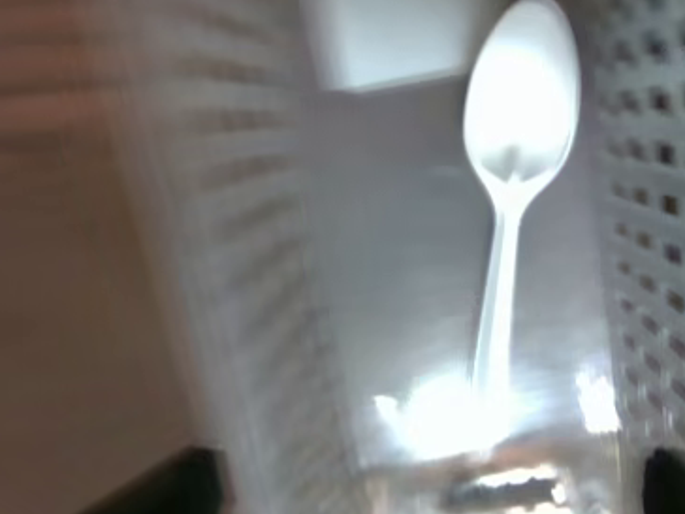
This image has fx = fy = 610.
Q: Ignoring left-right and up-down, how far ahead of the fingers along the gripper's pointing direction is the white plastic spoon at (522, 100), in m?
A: About 0.134 m along the axis.
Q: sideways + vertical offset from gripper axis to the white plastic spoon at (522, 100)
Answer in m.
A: Move the gripper 0.032 m right and 0.032 m up.
